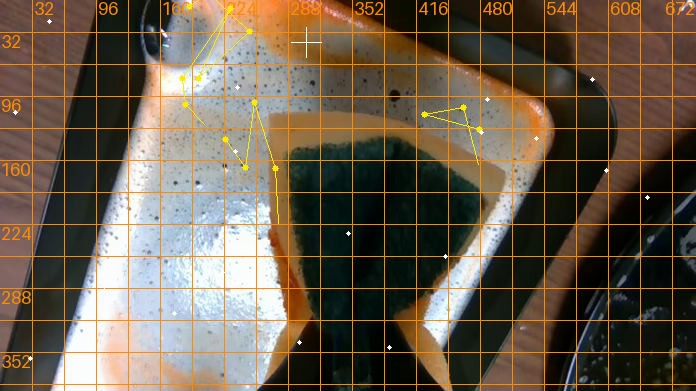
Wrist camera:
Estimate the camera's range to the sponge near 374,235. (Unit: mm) 82
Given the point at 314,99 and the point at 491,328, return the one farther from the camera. point at 491,328
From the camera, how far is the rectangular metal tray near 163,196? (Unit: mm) 162
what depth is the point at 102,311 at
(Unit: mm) 172
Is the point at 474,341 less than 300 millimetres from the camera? Yes.
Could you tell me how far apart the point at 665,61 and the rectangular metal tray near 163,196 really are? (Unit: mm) 245
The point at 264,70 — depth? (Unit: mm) 150
